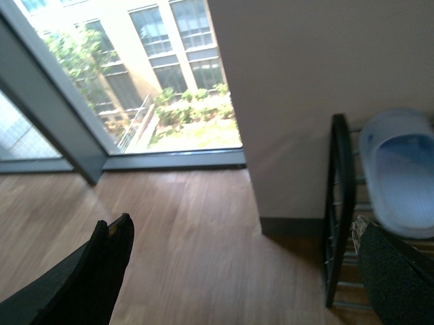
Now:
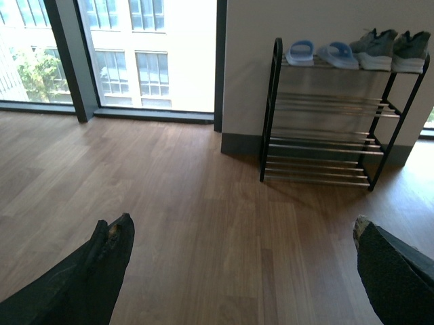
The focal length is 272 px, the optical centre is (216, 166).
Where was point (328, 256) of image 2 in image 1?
hidden
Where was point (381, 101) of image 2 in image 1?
out of view
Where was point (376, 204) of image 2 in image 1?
out of view
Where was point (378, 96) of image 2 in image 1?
out of view
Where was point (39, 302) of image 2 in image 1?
on the gripper
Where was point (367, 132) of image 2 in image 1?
out of view
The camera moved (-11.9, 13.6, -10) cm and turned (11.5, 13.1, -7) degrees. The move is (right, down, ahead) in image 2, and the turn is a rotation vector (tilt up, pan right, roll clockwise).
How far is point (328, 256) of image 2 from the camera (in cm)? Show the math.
Same point in image 1: hidden, so can't triangulate
Estimated depth ≈ 82.6 cm
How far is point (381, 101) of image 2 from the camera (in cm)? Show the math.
Same point in image 1: out of view, so can't triangulate
Estimated depth ≈ 109.2 cm
